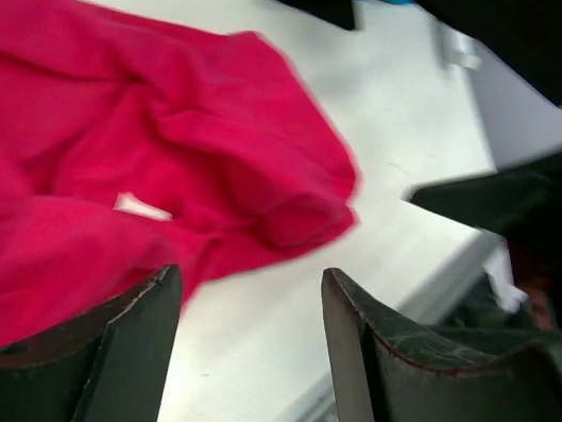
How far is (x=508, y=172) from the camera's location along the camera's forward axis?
0.24 metres

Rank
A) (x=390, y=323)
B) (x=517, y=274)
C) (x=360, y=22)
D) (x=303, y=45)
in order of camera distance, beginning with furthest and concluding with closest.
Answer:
(x=360, y=22) > (x=303, y=45) > (x=517, y=274) > (x=390, y=323)

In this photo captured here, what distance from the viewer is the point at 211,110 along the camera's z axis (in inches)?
11.47

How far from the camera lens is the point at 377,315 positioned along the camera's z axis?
0.316ft

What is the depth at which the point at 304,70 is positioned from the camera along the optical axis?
0.41m

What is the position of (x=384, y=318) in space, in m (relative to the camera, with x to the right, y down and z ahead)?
(0.023, 0.024, 0.095)

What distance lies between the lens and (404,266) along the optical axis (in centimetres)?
47.0

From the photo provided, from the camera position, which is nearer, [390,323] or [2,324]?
[390,323]

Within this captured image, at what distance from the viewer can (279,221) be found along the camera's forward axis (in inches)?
12.40

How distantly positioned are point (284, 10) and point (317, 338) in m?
0.31

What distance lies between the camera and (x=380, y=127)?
1.550 ft

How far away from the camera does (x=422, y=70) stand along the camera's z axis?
0.54m

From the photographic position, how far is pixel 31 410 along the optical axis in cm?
5.6

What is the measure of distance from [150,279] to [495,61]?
2.204 feet

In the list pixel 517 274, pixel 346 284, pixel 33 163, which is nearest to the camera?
pixel 346 284

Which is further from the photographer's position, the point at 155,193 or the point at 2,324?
the point at 155,193

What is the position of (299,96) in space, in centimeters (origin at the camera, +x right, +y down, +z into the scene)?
(1.4, -9.2, 33.9)

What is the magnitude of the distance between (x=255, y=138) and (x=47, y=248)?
157 millimetres

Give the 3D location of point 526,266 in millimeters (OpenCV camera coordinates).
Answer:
(152, 34, 261)

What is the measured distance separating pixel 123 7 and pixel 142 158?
0.368 feet

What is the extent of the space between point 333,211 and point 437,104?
325mm

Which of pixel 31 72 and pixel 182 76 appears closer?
pixel 31 72
